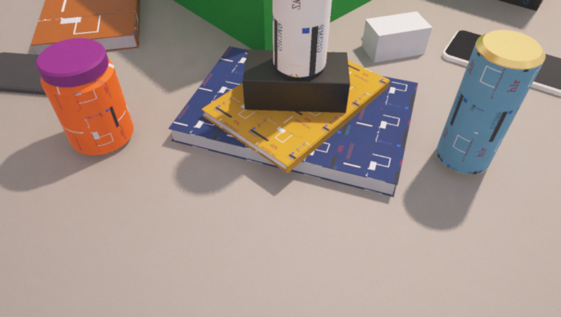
Taking 100 centimeters as the threshold, is the block seen at column 395, row 36 beyond it from the camera? Reply YES or NO.
NO
What's the camera depth reading for the box seen at column 295, row 91 (cm)? Reply in plain English.
The box seen at column 295, row 91 has a depth from the camera of 43.7 centimeters.
Of the spot at column 222, row 97 and the can seen at column 488, row 100, which has the smaller depth? Reply in plain English.
Looking at the spot at column 222, row 97 and the can seen at column 488, row 100, the camera sits closer to the can seen at column 488, row 100.
Camera-to-spot at column 22, row 166 range (cm)? Reply in plain English.
Along the camera's viewing axis, the spot at column 22, row 166 is 44.4 centimeters out.
